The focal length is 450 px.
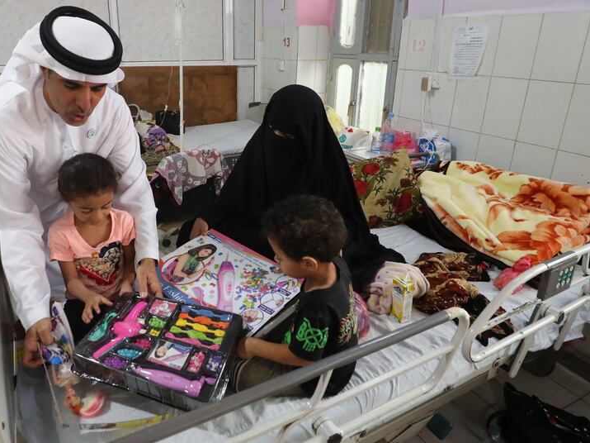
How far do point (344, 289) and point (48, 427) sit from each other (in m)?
0.95

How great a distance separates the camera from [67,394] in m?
1.29

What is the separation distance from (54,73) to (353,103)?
344 cm

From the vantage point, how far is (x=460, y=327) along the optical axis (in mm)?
1424

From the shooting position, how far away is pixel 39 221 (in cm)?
149

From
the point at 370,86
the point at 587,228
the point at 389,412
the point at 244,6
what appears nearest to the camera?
the point at 389,412

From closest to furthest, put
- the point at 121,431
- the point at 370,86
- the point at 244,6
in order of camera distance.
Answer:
the point at 121,431
the point at 370,86
the point at 244,6

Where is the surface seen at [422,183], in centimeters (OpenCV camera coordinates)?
(81, -24, 288)

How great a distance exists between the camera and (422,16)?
11.0 feet

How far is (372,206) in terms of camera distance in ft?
9.38

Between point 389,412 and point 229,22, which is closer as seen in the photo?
point 389,412

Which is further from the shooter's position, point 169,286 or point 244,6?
point 244,6

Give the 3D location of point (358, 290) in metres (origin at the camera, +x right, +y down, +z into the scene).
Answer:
(0.29, 0.32, 2.08)

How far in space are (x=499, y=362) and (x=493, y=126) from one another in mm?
1674

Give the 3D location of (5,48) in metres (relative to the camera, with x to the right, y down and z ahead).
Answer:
(-2.69, -1.60, 4.12)

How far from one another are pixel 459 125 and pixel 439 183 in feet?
2.04

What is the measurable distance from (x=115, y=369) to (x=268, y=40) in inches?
186

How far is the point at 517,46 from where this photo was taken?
9.10 ft

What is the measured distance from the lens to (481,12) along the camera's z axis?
2959 millimetres

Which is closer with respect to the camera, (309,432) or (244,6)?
(309,432)

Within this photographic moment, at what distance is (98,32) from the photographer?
133 cm

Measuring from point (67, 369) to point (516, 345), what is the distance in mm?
1724

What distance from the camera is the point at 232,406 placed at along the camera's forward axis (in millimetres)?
965
